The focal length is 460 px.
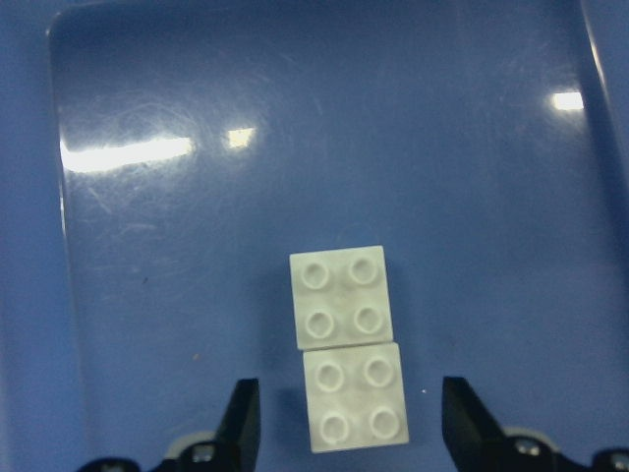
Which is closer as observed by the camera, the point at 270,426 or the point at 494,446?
the point at 494,446

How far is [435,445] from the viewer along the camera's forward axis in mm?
167

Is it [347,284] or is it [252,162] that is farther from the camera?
[252,162]

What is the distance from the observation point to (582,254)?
6.91 inches

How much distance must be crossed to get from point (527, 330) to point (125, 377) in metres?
0.150

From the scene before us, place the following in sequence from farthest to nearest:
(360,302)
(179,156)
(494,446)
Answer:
(179,156)
(360,302)
(494,446)

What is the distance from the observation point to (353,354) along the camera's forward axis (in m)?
0.151

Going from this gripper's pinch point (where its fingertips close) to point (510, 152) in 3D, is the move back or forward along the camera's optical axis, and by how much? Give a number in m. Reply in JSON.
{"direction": "forward", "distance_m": 0.020}

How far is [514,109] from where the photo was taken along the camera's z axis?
182mm

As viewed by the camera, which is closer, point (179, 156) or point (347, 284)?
point (347, 284)

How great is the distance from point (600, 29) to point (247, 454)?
203 millimetres

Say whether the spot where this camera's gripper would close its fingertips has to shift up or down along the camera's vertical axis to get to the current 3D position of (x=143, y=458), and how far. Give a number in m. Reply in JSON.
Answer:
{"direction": "down", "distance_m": 0.023}

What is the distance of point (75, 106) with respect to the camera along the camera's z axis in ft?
0.587

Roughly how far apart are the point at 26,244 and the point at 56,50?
7.9 cm

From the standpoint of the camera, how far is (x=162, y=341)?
16.9cm

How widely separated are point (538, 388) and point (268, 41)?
16.9 centimetres

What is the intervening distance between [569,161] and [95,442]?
208 mm

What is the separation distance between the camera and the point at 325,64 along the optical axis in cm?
18.3

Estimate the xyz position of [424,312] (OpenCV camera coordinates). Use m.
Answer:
(0.041, 0.029, 0.172)

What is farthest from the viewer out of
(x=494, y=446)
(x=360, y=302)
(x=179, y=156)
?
(x=179, y=156)

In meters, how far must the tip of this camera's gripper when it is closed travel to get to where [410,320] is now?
0.037

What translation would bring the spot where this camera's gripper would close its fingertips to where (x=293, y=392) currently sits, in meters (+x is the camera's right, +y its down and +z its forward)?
(-0.020, 0.000, 0.009)

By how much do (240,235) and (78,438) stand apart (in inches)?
3.66

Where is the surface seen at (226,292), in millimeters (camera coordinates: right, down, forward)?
(-34, 21, 172)

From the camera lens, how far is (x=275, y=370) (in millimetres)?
169

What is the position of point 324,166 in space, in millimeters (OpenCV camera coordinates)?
(3, -27, 178)

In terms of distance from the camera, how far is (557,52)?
185 millimetres
